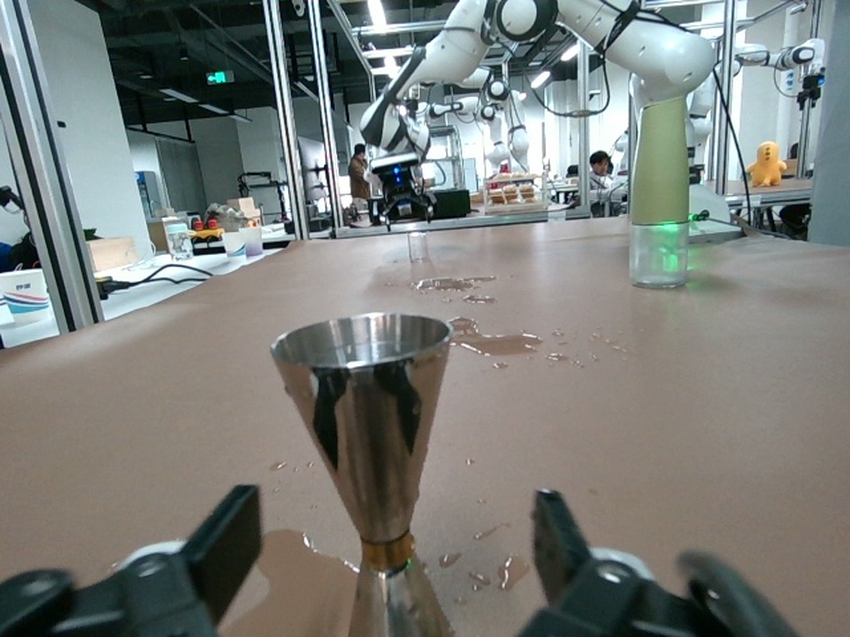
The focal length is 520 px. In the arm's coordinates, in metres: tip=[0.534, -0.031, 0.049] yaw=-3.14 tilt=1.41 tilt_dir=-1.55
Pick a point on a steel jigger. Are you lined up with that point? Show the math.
Steel jigger: pixel (363, 400)
Spot straight below the gripper: (396, 518)
Gap right in the image ~ 0.001 m
Gap up in the image ~ -0.034 m (measured parallel to the ground, though from here the point appears above the landing spot)
Image right, in the arm's axes = (cos(yaw), sin(yaw)) = (cos(-3.14), sin(-3.14)) = (-1.000, -0.002)
Image up, in the arm's axes = (-sin(yaw), cos(yaw)) = (0.002, -1.000)
Move = gap right * image right + gap up * image up = 0.001 * (-1.000, -0.002) + (-0.034) * (0.002, -1.000) = (-0.001, 0.034) m
Target = tip + move = (0.534, -0.031) + (-0.001, 0.034) = (0.533, 0.003) m
Distance to move = sqrt((-0.001)**2 + 0.034**2) = 0.034 m
Lined up (within 0.02 m)? 0.034 >= 0.02, so no
